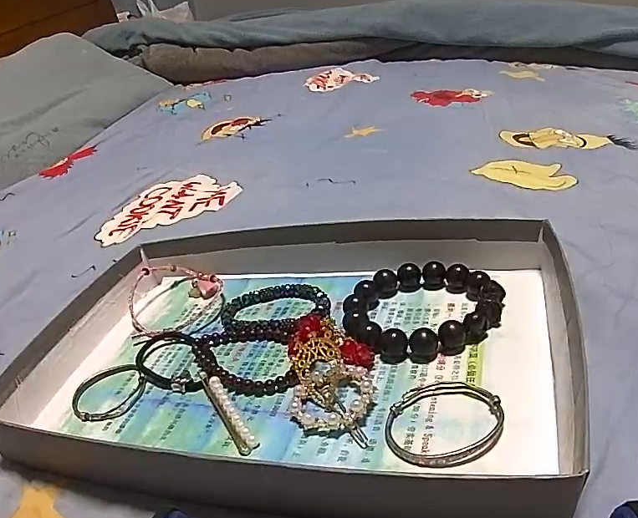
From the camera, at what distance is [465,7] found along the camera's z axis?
1093 mm

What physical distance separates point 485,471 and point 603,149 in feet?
1.486

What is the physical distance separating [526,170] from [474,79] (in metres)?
0.504

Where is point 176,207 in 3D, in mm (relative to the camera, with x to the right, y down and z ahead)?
(-149, -58, 527)

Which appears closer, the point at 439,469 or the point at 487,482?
the point at 487,482

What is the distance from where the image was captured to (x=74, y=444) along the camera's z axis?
0.641 ft

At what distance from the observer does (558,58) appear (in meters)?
1.010

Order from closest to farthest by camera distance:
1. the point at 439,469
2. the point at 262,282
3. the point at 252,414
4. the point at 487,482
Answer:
1. the point at 487,482
2. the point at 439,469
3. the point at 252,414
4. the point at 262,282

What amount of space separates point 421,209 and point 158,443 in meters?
0.269

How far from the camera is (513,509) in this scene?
5.41 inches

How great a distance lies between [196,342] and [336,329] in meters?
0.090

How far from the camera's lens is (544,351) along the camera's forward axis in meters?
0.227

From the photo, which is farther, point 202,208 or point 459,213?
point 202,208

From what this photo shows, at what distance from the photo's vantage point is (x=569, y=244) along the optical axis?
31.8cm

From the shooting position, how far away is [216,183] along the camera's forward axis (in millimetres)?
574

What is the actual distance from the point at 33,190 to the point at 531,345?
0.763m

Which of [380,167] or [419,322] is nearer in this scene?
[419,322]

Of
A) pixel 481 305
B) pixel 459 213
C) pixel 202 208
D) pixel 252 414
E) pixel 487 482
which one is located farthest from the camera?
pixel 202 208

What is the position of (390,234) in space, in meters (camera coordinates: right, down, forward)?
(0.043, -0.016, 0.318)

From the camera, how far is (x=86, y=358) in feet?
1.021

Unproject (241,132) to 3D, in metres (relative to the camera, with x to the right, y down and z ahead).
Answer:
(-0.120, -0.195, 0.765)

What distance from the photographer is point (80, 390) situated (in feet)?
0.908

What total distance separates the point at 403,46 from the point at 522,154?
762 mm
